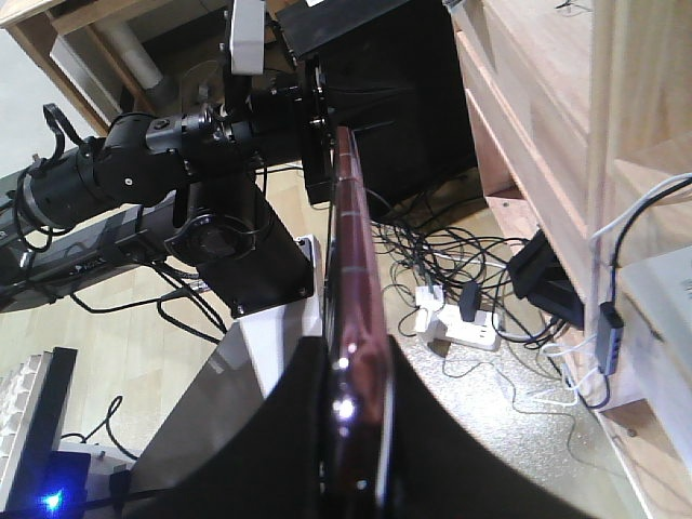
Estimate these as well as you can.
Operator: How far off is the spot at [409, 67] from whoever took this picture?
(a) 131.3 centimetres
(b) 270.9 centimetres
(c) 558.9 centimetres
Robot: a
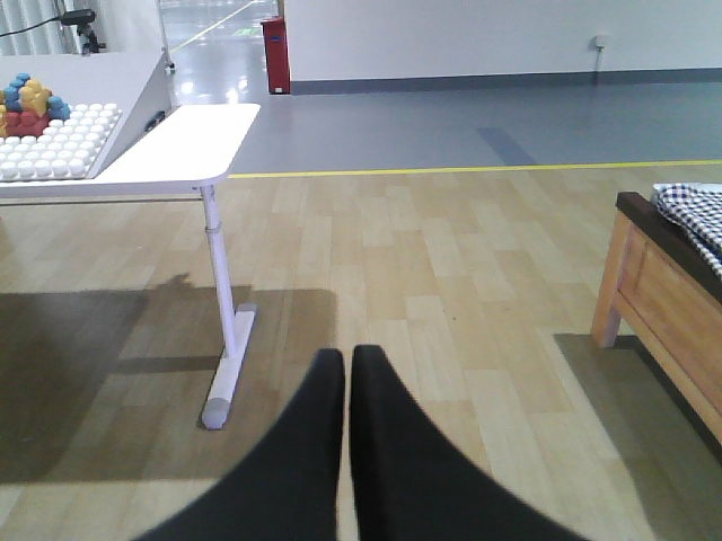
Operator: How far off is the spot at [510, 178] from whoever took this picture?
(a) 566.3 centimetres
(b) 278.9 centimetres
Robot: b
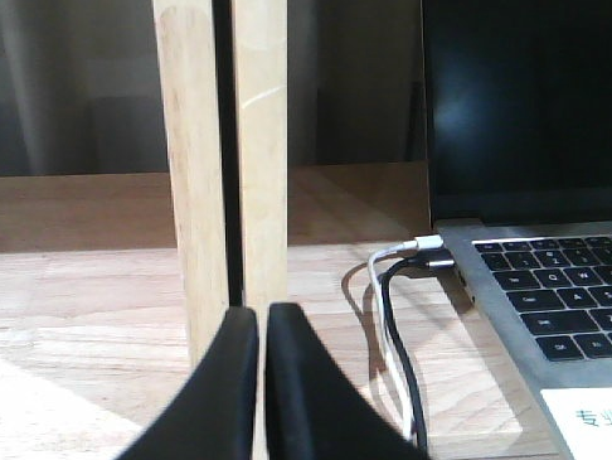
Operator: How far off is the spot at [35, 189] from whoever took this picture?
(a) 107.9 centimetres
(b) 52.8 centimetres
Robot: b
